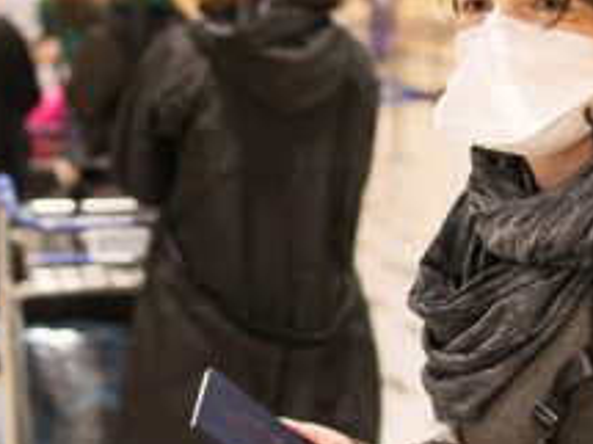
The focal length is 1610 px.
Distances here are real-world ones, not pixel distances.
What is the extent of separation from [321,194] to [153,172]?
364 millimetres

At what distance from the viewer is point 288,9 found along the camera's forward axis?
340 cm

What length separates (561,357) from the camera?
135cm

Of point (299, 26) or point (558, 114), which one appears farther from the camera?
point (299, 26)

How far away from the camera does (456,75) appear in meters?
1.45

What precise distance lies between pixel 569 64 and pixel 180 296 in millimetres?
2182

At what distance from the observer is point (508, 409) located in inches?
54.2

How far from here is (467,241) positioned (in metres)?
1.52

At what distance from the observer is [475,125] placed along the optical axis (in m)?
1.43

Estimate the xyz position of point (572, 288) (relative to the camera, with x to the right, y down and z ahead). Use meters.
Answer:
(0.23, 0.06, 1.34)

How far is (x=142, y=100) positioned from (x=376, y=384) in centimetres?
85

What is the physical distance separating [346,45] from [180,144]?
0.41 meters

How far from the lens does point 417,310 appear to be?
1.52m

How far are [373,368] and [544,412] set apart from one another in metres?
2.35

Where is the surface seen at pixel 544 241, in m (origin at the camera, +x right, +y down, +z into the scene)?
(0.20, 0.02, 1.34)

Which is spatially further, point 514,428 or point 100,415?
point 100,415

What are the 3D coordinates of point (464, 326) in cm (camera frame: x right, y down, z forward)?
(15, 9, 144)

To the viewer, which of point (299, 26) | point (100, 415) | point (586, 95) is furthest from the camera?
point (100, 415)

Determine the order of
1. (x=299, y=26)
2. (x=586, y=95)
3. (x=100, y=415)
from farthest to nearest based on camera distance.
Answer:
(x=100, y=415) → (x=299, y=26) → (x=586, y=95)

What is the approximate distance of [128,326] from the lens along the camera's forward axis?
4300mm

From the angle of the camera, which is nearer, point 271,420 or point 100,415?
point 271,420

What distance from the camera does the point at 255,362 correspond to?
3.48m

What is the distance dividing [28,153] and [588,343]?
508 centimetres
